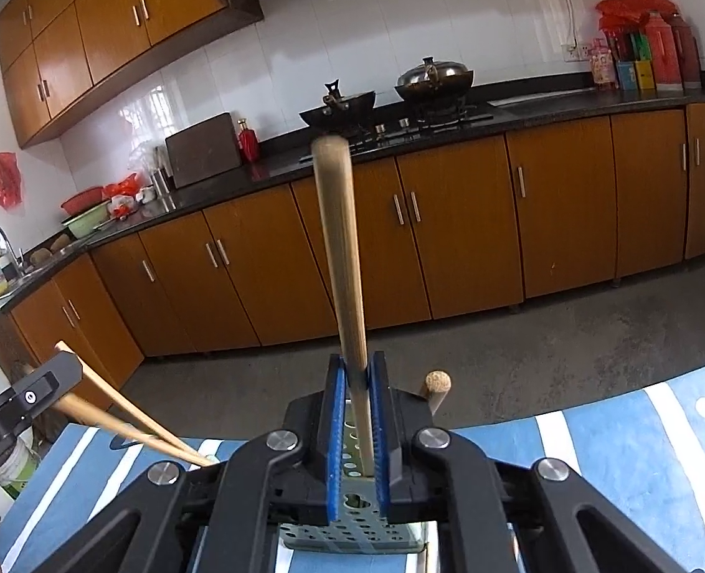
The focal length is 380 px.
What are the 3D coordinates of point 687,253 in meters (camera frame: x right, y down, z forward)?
(1.475, -0.124, 1.208)

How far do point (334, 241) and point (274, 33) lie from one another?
193.2 centimetres

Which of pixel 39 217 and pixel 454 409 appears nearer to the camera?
pixel 454 409

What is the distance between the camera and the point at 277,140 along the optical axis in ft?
5.852

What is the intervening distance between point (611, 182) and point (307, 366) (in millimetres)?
1425

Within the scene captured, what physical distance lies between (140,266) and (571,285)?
188.3 centimetres

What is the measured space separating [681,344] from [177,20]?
2.343 metres

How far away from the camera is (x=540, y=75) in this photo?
146.3 centimetres

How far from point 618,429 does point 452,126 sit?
1.170m

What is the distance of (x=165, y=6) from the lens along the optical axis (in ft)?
3.874

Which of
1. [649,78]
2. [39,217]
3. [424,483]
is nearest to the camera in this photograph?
[424,483]

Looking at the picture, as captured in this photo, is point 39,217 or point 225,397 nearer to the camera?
point 225,397

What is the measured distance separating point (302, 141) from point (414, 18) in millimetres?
813

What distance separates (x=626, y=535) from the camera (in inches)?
1.75

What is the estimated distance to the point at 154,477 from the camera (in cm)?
6.5

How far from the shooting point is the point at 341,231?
0.274 ft

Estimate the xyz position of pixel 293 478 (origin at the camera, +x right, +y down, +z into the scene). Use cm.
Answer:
(-1.2, 4.1, 7.4)

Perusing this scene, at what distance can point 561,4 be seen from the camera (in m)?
1.257

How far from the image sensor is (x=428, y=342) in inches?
59.39

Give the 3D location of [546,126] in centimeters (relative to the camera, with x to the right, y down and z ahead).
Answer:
(65.4, -53.4, 109.6)

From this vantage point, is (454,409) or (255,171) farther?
(255,171)

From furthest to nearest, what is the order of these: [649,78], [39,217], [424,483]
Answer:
[39,217] → [649,78] → [424,483]

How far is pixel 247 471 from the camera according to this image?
0.228ft
